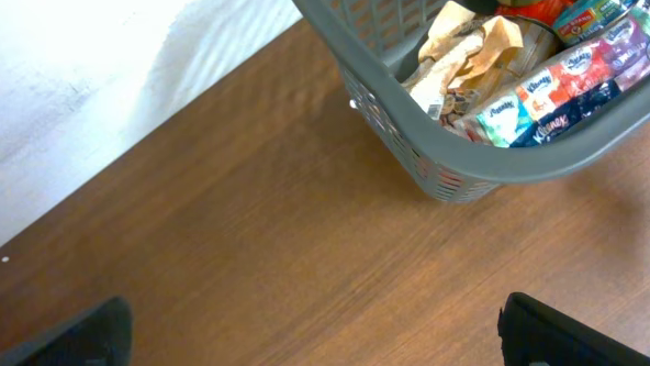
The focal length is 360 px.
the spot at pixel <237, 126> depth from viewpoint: 22.0 in.
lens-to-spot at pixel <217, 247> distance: 19.9 in.
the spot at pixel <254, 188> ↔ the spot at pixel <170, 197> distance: 5.4 in.
